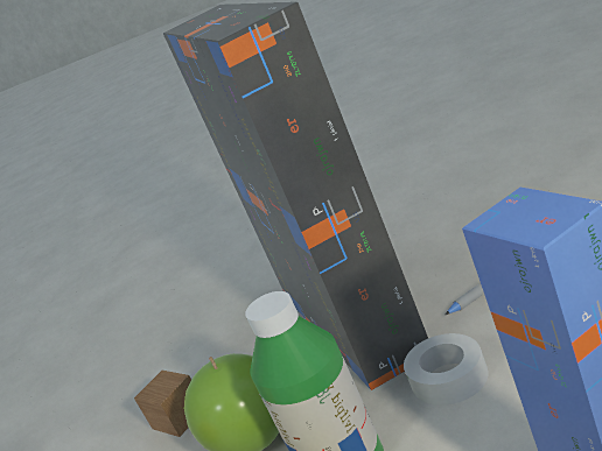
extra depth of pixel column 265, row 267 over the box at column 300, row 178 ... 0.32 m
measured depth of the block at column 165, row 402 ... 0.58 m
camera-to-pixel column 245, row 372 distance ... 0.52 m
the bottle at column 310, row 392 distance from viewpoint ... 0.44 m
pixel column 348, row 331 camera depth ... 0.53 m
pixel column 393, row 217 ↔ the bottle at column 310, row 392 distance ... 0.38 m
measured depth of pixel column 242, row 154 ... 0.56 m
